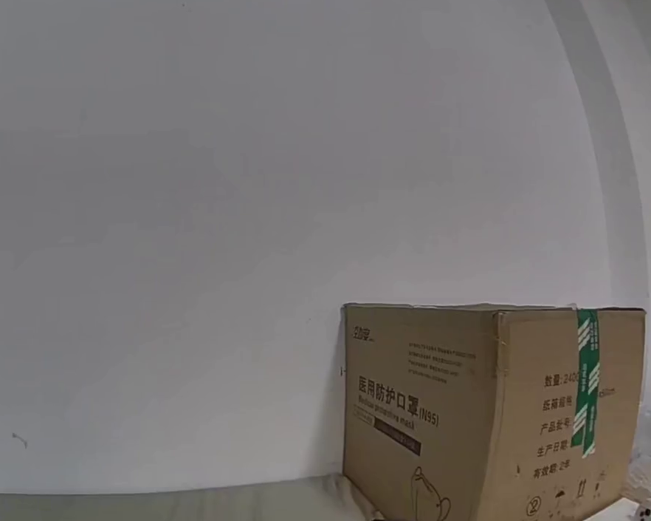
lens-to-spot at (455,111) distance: 145 cm
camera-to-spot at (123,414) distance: 97 cm
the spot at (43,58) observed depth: 99 cm
